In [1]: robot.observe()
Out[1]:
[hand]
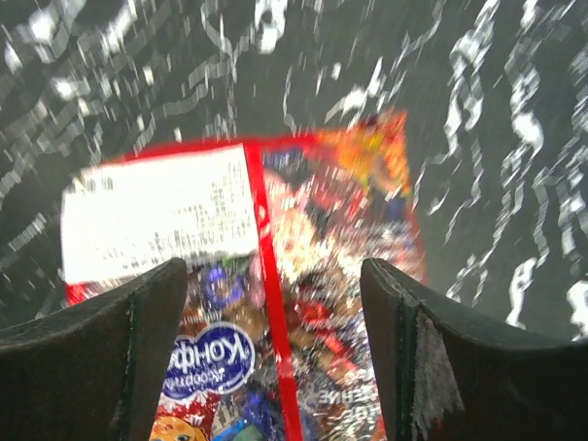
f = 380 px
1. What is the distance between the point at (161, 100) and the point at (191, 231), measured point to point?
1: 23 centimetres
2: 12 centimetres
2
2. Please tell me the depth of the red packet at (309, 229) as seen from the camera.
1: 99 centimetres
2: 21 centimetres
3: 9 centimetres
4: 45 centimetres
2
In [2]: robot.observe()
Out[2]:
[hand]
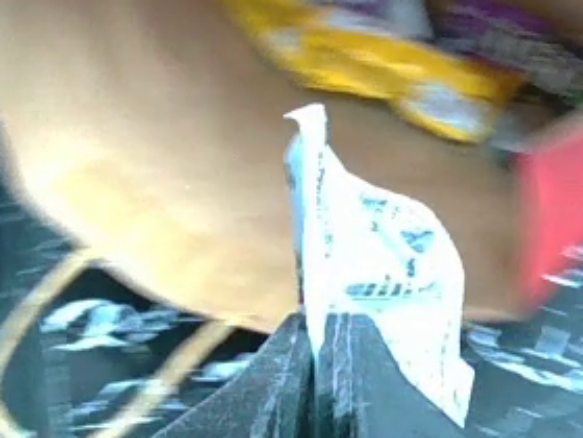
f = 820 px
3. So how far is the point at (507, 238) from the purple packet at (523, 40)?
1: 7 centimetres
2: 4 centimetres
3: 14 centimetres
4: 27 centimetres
3
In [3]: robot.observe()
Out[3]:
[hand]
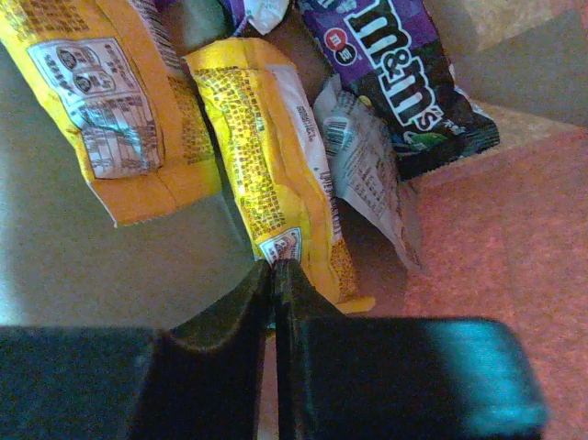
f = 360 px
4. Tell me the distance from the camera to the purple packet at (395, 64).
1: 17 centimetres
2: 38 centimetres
1
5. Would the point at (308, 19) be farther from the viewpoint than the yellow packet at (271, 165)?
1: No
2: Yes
2
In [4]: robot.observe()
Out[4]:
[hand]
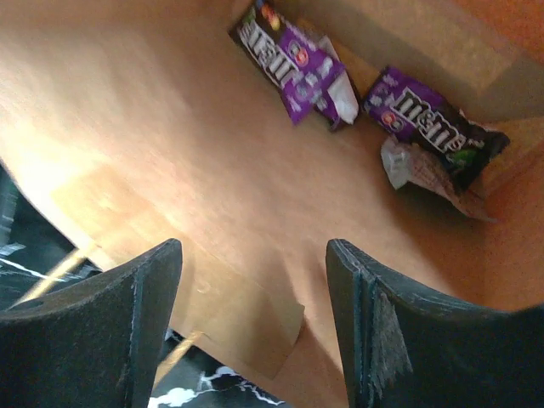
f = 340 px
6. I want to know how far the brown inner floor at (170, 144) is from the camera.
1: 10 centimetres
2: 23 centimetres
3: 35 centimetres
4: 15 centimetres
2
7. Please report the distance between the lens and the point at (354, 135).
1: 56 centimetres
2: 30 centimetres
2
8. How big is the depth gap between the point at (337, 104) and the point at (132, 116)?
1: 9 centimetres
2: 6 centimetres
2
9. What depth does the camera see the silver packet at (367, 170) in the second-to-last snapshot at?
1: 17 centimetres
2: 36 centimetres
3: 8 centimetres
1
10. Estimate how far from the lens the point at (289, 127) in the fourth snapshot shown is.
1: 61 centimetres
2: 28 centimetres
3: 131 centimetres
2
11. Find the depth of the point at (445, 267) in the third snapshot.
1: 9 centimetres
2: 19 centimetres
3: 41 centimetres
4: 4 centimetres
2
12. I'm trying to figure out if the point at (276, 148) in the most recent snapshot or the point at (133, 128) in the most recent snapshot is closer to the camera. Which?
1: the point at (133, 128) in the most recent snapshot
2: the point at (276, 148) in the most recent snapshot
1
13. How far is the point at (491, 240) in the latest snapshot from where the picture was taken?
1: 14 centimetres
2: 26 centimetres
2
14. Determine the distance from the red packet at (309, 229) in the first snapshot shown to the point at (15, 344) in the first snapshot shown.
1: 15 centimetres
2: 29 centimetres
1
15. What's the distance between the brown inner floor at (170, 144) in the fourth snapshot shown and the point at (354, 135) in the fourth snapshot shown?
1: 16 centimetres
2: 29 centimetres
1
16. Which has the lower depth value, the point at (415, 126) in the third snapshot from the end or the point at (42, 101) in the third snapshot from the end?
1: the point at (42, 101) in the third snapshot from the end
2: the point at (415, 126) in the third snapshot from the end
1
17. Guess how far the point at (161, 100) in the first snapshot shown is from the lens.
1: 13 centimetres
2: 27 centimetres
2
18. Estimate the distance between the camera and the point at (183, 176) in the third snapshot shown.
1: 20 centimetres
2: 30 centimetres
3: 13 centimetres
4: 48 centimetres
3
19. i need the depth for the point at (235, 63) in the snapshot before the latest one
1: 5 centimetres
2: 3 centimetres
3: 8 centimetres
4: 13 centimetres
4
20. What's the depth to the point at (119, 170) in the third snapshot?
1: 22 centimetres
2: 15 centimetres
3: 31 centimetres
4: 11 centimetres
4
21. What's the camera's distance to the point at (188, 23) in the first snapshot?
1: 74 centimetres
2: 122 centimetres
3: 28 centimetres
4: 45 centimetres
3
